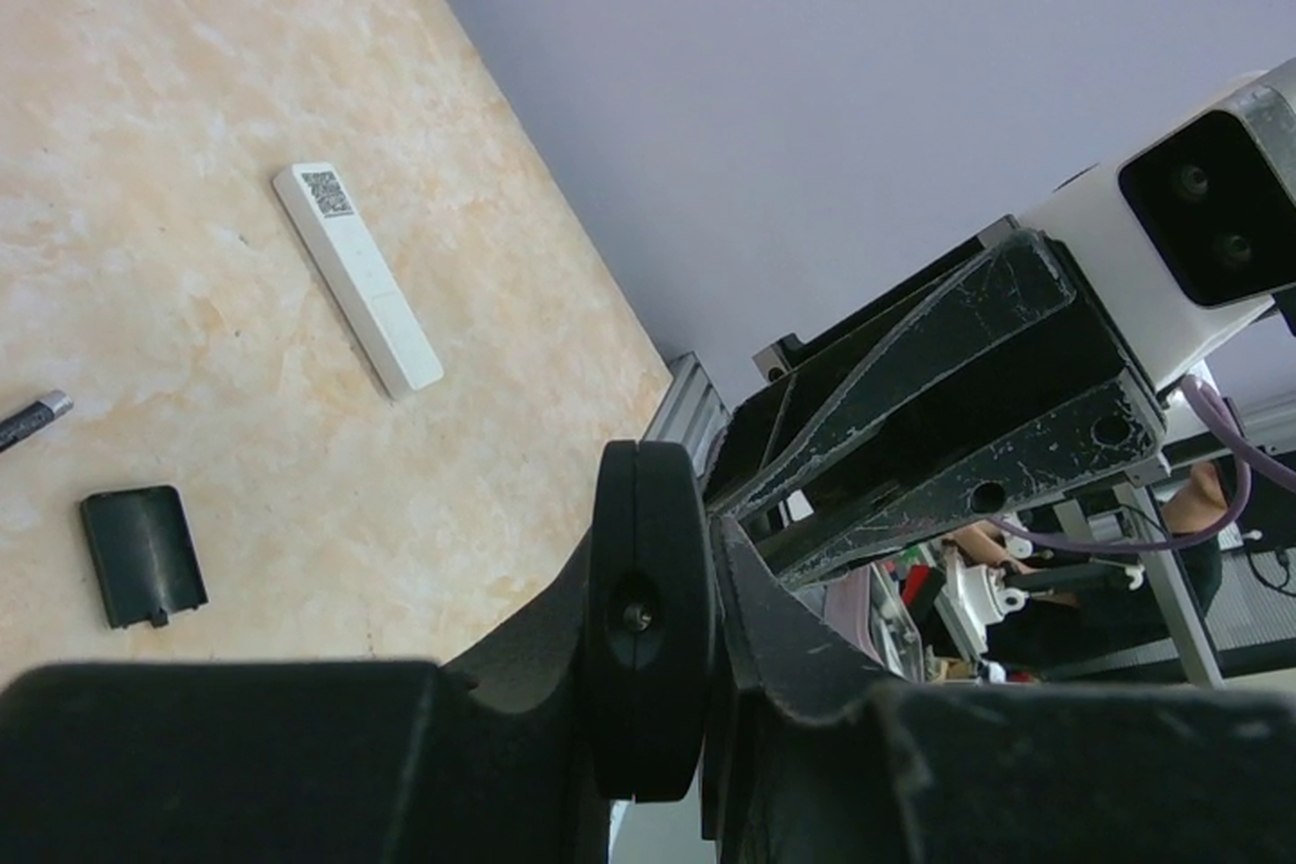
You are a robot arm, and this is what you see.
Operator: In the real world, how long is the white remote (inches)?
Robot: Around 5.8 inches, longest side.
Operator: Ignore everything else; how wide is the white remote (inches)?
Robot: The white remote: about 1.5 inches.
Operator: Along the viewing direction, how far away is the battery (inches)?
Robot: Roughly 12.0 inches from the viewpoint.
